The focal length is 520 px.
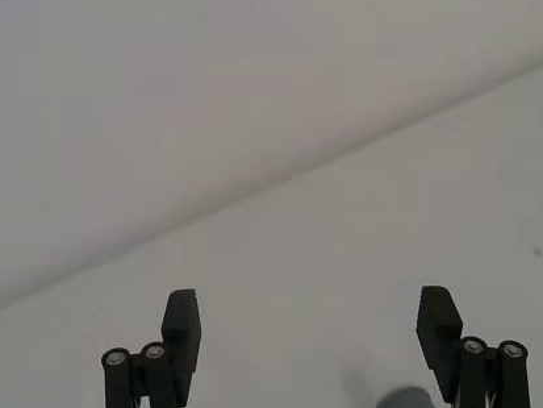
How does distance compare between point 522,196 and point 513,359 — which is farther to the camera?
point 522,196

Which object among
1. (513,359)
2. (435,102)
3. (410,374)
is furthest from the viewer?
(435,102)

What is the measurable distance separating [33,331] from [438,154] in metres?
0.311

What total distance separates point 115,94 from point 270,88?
0.398 feet

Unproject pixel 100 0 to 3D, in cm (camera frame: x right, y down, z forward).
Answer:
(-10.0, -11.8, 31.6)

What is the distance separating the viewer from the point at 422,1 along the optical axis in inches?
17.48

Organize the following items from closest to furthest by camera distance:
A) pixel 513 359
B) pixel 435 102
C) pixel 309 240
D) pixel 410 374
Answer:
1. pixel 513 359
2. pixel 410 374
3. pixel 309 240
4. pixel 435 102

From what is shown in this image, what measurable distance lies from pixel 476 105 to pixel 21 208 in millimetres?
382

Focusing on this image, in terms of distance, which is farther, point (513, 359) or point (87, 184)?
point (87, 184)

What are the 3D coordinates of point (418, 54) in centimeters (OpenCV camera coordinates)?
(13.2, -13.3, 46.9)

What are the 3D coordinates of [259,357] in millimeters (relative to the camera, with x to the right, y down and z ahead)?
(-6, 79, 263)

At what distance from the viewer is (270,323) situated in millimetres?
281

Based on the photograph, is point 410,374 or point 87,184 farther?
point 87,184

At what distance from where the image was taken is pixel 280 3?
38.3 centimetres

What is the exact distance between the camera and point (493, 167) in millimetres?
389

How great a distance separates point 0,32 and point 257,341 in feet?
0.719

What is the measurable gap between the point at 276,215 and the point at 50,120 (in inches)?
6.12

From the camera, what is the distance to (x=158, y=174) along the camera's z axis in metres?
0.386

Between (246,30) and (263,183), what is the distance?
11.4 cm

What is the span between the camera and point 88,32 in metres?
0.319

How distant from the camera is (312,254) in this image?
324 millimetres

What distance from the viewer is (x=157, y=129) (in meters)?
0.371

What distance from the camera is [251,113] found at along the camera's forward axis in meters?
0.410
